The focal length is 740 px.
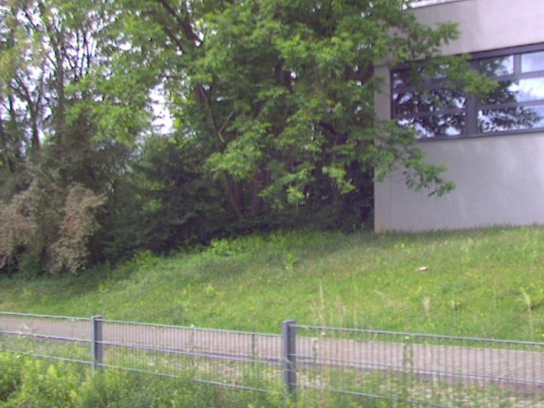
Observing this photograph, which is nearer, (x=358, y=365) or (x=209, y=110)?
(x=358, y=365)

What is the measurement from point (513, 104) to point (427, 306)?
39.3 feet

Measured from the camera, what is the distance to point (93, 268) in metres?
26.3

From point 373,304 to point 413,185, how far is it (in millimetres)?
11014

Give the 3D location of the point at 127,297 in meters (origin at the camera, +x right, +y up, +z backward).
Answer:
(-3.85, -2.45, -20.21)

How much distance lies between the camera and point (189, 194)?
84.1ft

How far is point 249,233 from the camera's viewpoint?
26.4 metres

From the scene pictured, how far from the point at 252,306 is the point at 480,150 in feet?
35.9

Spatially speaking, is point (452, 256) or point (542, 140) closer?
point (452, 256)

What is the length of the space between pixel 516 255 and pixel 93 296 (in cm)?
1257

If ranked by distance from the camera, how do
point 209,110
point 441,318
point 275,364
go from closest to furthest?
1. point 275,364
2. point 441,318
3. point 209,110

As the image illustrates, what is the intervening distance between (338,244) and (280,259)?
181 centimetres

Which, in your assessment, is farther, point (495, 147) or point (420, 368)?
point (495, 147)

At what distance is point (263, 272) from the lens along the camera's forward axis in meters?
19.2

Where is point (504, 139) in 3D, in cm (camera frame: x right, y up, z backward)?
(743, 199, -2354)

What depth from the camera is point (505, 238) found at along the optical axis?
57.8ft

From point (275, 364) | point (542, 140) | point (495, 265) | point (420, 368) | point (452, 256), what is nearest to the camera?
point (420, 368)

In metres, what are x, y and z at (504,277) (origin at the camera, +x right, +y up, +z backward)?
(4.45, -1.36, -13.93)

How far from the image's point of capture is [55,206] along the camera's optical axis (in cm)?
2312

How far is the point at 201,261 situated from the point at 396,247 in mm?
6981

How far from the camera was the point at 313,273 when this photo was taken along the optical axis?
17783mm

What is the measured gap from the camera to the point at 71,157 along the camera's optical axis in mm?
24384

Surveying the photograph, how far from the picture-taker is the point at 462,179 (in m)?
24.2
